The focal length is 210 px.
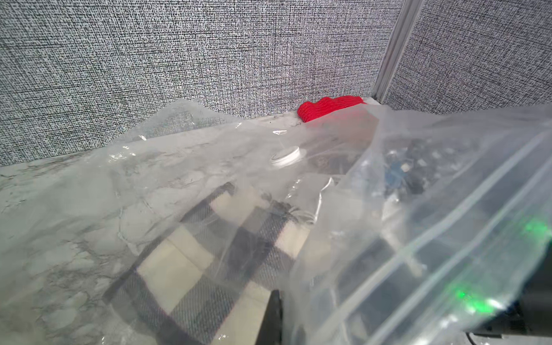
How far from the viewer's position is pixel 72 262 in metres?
0.301

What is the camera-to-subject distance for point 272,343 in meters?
0.063

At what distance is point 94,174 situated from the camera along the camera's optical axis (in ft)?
1.349

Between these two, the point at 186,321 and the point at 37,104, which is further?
the point at 37,104

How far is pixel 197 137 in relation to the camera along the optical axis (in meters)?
0.513

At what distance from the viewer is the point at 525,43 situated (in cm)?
44.9

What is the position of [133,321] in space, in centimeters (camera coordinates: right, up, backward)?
(-17.4, -17.1, -25.5)

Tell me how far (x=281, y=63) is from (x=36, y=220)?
0.572m

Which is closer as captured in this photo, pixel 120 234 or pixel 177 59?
pixel 120 234

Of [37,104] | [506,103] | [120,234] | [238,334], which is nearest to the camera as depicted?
[238,334]

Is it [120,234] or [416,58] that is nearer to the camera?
[120,234]

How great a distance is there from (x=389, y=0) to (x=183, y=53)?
55.7 centimetres

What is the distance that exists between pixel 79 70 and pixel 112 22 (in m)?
0.106

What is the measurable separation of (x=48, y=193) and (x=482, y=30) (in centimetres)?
95.7

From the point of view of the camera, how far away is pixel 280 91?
0.612m

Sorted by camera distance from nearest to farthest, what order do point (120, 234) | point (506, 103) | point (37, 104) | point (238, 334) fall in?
point (238, 334), point (120, 234), point (37, 104), point (506, 103)

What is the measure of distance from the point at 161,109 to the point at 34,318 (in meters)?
0.395

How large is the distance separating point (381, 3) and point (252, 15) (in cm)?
36.7

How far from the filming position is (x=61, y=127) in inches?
17.30

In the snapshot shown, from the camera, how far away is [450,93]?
1.917 ft

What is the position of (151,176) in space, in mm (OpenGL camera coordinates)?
(-244, -8, -418)

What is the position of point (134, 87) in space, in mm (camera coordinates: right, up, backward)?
(-302, 169, -458)

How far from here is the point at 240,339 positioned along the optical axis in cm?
24.2
